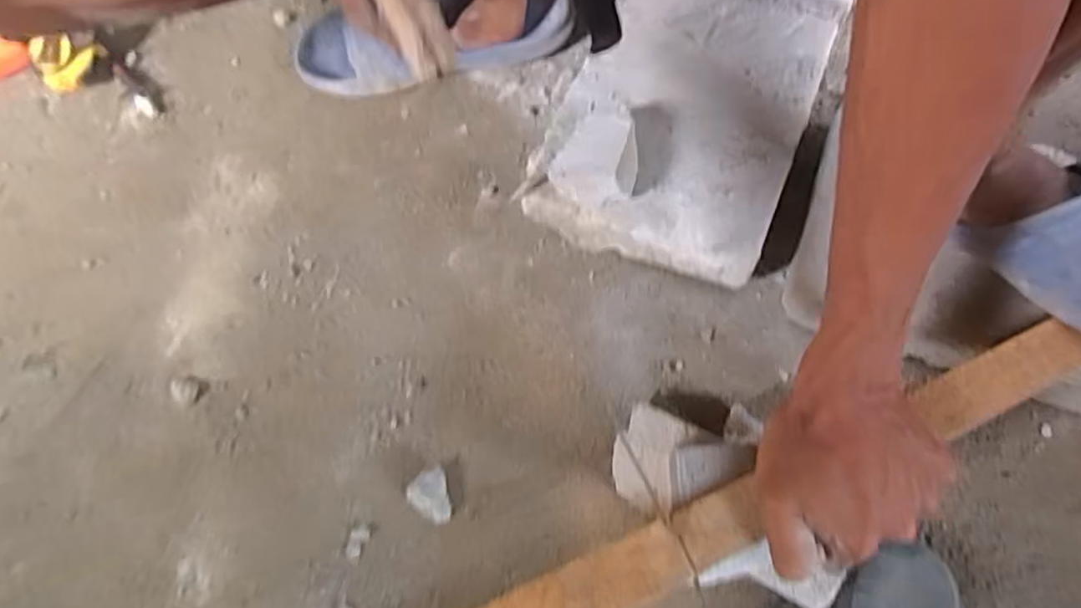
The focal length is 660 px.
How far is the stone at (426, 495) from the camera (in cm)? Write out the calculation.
Edges: (437, 464), (436, 525)
Physical span ≈ 4.8 cm
Span in the image = √((437 − 436)² + (525 − 464)²) = 61 px
Depth = focal length × physical span / span in the image = 660 × 4.8 / 61 = 51.9 cm
